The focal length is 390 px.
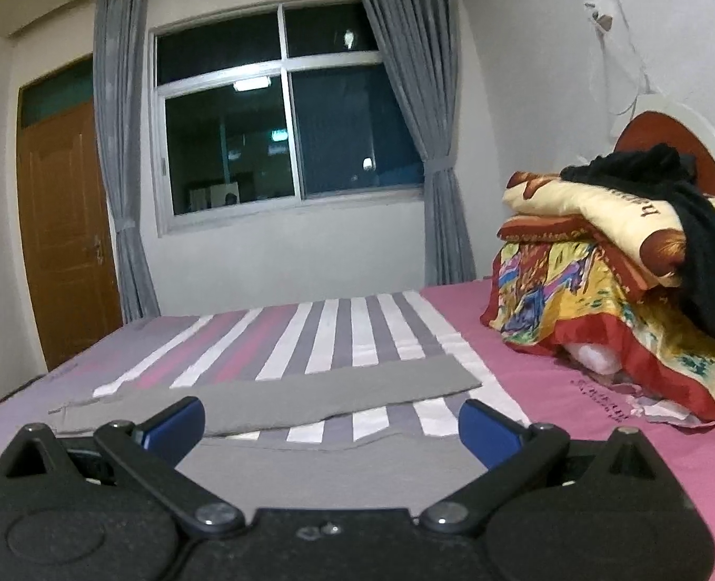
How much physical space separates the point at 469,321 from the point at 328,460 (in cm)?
68.0

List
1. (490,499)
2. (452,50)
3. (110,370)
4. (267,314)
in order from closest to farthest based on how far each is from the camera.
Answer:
1. (490,499)
2. (110,370)
3. (267,314)
4. (452,50)

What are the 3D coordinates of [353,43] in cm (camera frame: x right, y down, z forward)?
(-0.8, -152.4, 207.0)

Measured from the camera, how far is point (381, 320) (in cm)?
117.7

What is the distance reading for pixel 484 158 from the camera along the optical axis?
2.134 metres

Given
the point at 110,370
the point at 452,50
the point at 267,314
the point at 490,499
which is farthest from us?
the point at 452,50

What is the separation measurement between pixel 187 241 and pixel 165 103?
2.997 feet

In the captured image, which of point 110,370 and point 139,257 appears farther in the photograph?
point 139,257

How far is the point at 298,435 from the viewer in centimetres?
55.4

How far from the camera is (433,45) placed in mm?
1962

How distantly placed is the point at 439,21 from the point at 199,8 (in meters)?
1.505

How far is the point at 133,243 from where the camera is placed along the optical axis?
2.006m

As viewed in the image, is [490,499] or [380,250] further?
[380,250]

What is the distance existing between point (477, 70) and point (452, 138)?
51.6cm

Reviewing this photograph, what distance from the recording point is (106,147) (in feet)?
6.087

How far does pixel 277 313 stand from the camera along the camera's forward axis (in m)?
1.448

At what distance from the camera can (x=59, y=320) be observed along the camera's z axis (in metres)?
2.095

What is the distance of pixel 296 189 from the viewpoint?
2.196 metres

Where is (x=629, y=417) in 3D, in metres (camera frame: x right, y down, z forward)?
(0.414, 0.182, 0.464)

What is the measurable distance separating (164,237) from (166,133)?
2.145 ft

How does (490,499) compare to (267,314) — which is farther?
(267,314)

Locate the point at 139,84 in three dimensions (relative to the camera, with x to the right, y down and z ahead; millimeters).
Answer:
(-1330, -1309, 1922)

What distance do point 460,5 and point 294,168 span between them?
154.6 cm
